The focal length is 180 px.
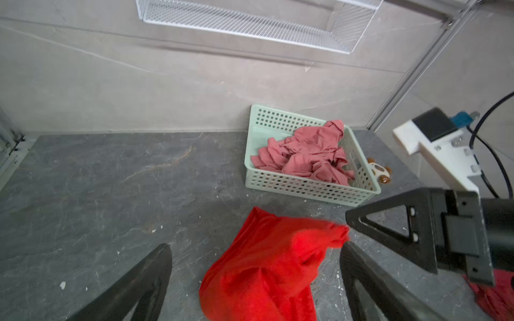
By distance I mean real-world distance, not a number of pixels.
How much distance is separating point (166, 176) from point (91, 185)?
143mm

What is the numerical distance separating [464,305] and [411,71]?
2.183ft

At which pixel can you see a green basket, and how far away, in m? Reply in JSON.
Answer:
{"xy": [278, 119], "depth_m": 0.594}

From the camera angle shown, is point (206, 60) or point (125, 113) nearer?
point (206, 60)

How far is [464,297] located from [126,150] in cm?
84.0

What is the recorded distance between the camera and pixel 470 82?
54.9cm

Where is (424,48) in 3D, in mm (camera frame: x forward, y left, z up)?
(621, -581, 337)

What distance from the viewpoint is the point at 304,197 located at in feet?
1.53

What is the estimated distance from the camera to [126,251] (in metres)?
0.32

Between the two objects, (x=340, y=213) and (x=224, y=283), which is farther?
(x=340, y=213)

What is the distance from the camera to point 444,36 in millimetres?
583

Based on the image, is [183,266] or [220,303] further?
[183,266]

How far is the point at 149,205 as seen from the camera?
377 mm

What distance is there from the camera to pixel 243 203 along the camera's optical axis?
16.80 inches

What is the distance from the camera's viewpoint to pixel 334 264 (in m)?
0.38

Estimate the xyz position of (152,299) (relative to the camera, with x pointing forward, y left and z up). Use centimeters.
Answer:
(7.8, 4.5, -6.0)

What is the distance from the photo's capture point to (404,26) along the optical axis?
0.54 meters

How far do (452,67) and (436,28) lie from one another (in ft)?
0.43
